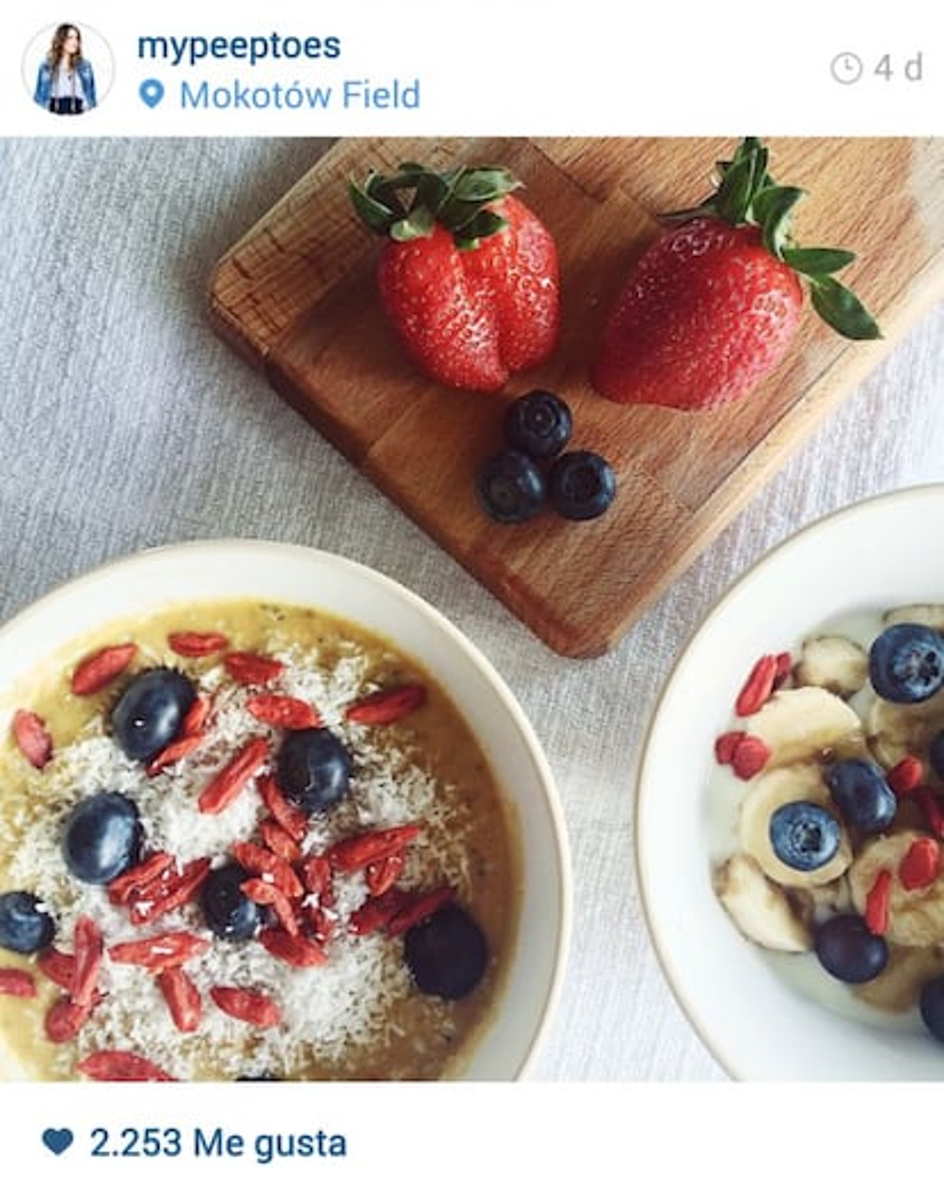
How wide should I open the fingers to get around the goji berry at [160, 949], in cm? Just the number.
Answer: 0.7
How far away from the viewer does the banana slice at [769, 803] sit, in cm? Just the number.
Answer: 48.5
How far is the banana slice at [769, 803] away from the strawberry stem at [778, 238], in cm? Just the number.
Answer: 10.7
